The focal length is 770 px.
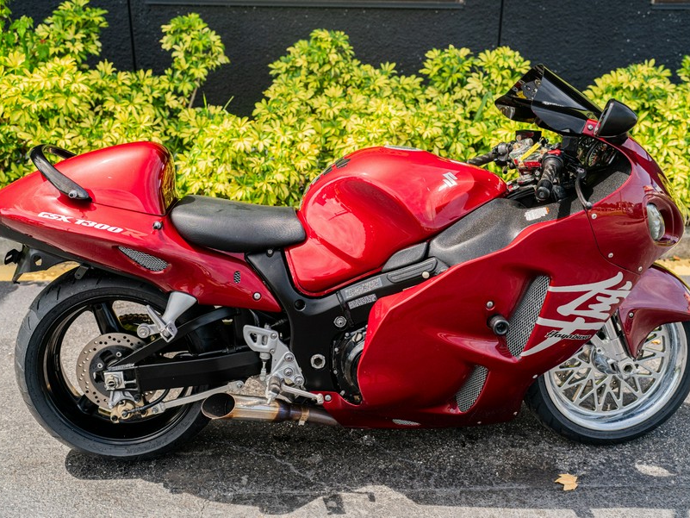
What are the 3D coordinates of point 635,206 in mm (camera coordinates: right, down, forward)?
(1080, -196, 2863)

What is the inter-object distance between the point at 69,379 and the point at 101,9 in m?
3.84

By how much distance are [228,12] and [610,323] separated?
16.3 feet

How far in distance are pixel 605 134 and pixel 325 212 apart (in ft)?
3.47

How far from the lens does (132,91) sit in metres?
5.73

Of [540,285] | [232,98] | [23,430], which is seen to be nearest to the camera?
[540,285]

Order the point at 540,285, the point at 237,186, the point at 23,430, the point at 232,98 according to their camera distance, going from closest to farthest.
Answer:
the point at 540,285 → the point at 23,430 → the point at 237,186 → the point at 232,98

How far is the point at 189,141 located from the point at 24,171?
119 cm

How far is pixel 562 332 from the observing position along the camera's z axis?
9.80 ft

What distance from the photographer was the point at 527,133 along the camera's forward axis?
10.0 feet

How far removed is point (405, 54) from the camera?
7.16m

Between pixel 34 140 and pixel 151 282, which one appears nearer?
pixel 151 282

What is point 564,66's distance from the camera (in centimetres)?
732

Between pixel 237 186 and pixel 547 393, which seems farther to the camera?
pixel 237 186

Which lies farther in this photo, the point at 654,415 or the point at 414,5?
the point at 414,5

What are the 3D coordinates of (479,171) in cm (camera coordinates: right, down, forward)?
(54, -35, 307)

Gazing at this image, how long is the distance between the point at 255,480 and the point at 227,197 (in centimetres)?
243

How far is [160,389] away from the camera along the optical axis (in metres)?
3.08

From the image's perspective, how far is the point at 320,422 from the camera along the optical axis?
314 cm

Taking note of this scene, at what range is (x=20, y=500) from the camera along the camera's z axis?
9.88 ft

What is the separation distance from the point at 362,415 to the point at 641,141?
3645 mm

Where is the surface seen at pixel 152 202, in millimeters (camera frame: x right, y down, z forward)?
(-744, -220, 2995)

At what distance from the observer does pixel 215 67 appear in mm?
7027
